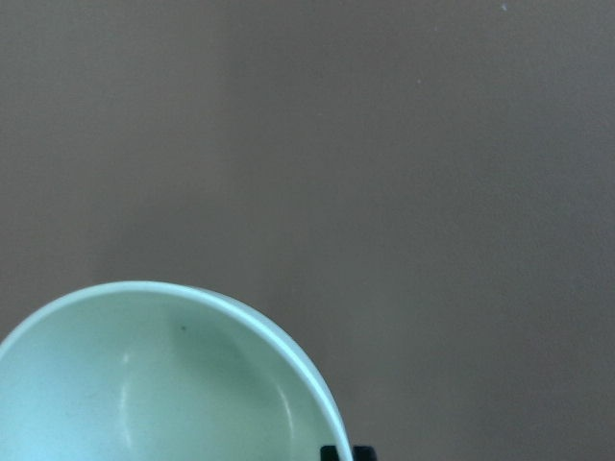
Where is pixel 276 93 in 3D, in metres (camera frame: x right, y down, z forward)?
(-0.015, -0.064, 0.209)

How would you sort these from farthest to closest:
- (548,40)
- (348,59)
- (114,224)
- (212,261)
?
(114,224)
(212,261)
(348,59)
(548,40)

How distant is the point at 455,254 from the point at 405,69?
0.081m

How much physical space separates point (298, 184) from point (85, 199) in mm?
130

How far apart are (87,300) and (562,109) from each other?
0.650 feet

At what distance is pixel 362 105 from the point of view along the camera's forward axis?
0.642ft

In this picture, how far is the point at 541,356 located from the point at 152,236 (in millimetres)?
192

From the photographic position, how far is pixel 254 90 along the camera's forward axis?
0.700ft

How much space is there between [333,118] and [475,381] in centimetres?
13.0

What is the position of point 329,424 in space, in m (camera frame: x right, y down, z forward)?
(0.008, 0.073, 0.166)

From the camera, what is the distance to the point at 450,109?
0.183 m

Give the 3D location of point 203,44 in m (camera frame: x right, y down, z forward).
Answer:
(-0.053, -0.092, 0.223)

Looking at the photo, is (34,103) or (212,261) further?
(34,103)

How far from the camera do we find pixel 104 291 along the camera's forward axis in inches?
6.91

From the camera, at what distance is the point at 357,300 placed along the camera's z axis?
7.86 inches

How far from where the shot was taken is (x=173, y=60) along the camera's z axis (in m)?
0.229

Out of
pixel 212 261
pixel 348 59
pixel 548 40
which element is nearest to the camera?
pixel 548 40

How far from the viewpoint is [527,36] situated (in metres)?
0.173

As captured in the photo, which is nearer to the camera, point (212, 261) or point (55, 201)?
point (212, 261)

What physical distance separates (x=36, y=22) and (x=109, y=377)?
0.699 feet

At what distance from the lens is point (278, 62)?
20.9 cm

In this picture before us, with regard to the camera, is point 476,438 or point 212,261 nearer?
point 476,438

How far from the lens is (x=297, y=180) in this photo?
207mm
